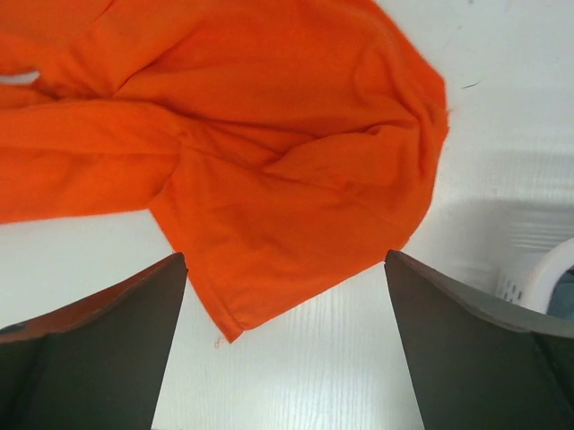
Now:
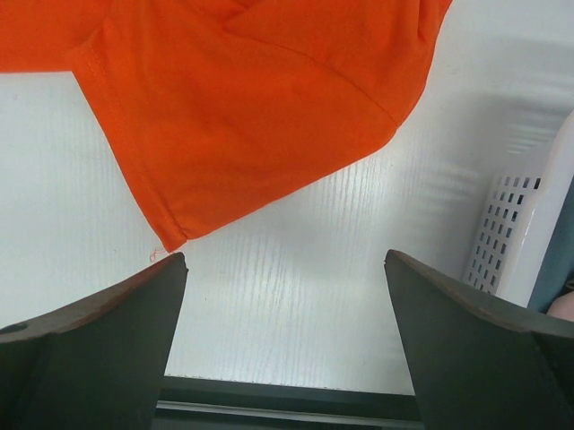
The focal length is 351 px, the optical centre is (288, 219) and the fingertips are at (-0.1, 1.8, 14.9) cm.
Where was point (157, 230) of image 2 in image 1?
[219, 325]
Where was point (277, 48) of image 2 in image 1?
[306, 184]
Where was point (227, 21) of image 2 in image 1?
[265, 167]
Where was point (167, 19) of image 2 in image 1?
[218, 171]
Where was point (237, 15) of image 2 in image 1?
[273, 162]
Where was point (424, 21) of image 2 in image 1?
[424, 158]
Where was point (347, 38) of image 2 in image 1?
[361, 175]
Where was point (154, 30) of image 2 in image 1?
[209, 178]
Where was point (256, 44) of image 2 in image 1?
[290, 182]
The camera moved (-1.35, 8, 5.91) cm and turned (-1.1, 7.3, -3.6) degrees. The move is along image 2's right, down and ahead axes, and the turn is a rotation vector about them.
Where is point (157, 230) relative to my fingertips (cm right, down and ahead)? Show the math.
Match in image 1: (219, 325)
Lens distortion: small
Without the rotation = (219, 325) rotated by (1.1, -7.3, 3.6) degrees = (165, 315)
Shift in y = 315 - 230 = 85 px
Pixels from centre = 315 - 219 = 96 px
Depth = (focal length × move down - pixels from centre × move ahead) / shift = (351 × 8 - 96 × 5.91) / 85 = (2808 - 567.36) / 85 = 2240.64 / 85 = 26.4 cm
Right of the camera = (x - centre x) × depth / focal length = (157 - 288) × 26.4 / 351 = -9.9 cm
Down from the camera = (y - centre y) × depth / focal length = (230 - 219) × 26.4 / 351 = 0.8 cm
From the fingertips = (right, down, depth) - fingertips = (-9.9, 0.8, 26.4) - (-0.1, 1.8, 14.9) = (-9.8, -1.0, 11.5) cm
Is that point where the fingertips would close? no
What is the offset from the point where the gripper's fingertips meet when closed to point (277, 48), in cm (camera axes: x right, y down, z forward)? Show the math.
Match in image 1: (306, 184)
Lens distortion: small
Without the rotation = (306, 184) rotated by (1.1, -7.3, 3.6) degrees = (264, 177)
Shift in y = 177 - 48 = 129 px
Pixels from centre = 177 - 219 = -42 px
Depth = (focal length × move down - pixels from centre × move ahead) / shift = (351 × 8 - (-42) × 5.91) / 129 = (2808 - (-248.22)) / 129 = 3056.22 / 129 = 23.7 cm
Right of the camera = (x - centre x) × depth / focal length = (277 - 288) × 23.7 / 351 = -0.7 cm
Down from the camera = (y - centre y) × depth / focal length = (48 - 219) × 23.7 / 351 = -11.5 cm
From the fingertips = (right, down, depth) - fingertips = (-0.7, -11.5, 23.7) - (-0.1, 1.8, 14.9) = (-0.6, -13.3, 8.8) cm
Is that point where the fingertips would close? no
